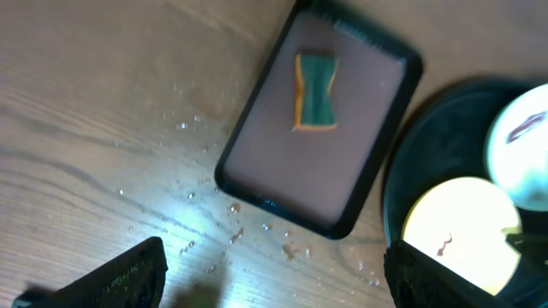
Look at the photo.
1. What depth would a depth sensor at the camera report for the surface at column 318, row 64, in centimetres? Roughly is fine.
Approx. 35 cm.
2. From where this photo was taken, how far away is the surface at column 336, row 57, in centimetres? Roughly is fine.
Approx. 37 cm.
3. Can you estimate how far the surface at column 318, row 64 is from the surface at column 252, row 162, in centimetres? Roughly is fine.
Approx. 15 cm.
4. depth of the surface at column 389, row 67
(Unit: centimetres) Roughly is fine.
Approx. 39 cm.
5. Estimate the camera's range to the surface at column 424, row 230. (Unit: centimetres) Roughly is fine.
Approx. 39 cm.
6. How far is the surface at column 99, row 145 from me, looking through this camera, in centimetres? Roughly is fine.
Approx. 34 cm.
7. Distance of the surface at column 109, row 137 from the lens, in centimetres? Roughly is fine.
Approx. 34 cm.
8. distance from camera to the surface at column 252, row 162, in centimetres? Roughly is fine.
Approx. 36 cm.
